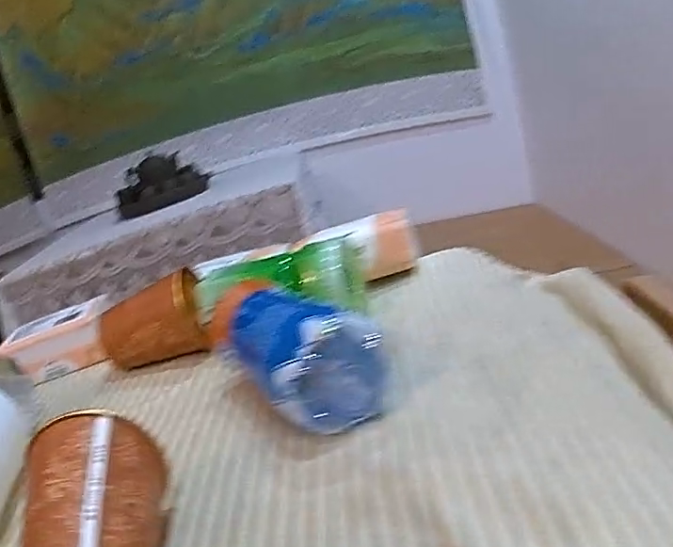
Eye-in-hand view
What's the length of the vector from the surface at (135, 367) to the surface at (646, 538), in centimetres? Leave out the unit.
40.5
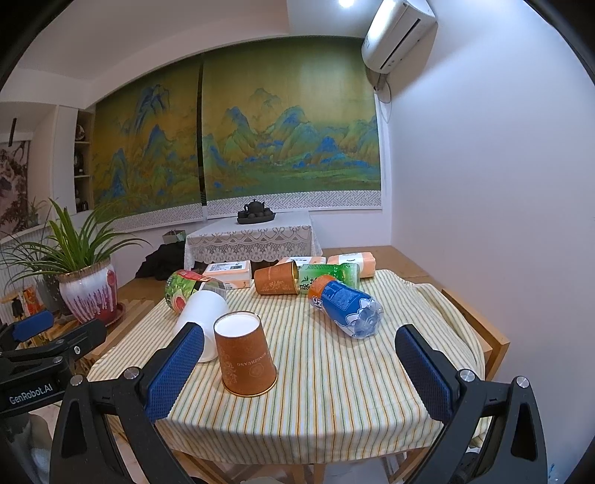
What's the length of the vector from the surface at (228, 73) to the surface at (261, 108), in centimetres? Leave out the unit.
51.6
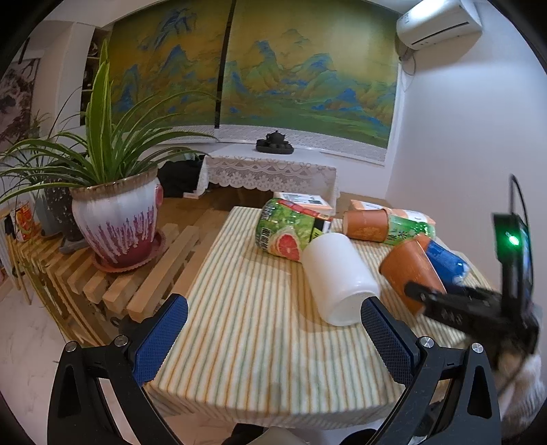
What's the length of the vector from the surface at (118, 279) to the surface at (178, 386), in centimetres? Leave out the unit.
21.5
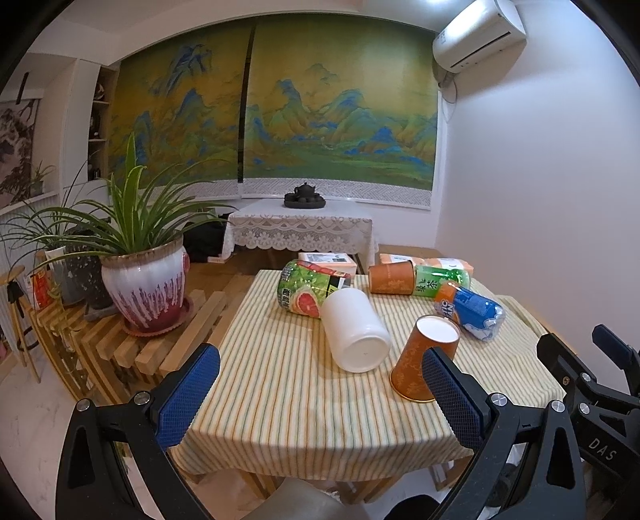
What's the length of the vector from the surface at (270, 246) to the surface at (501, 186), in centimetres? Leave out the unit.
131.5
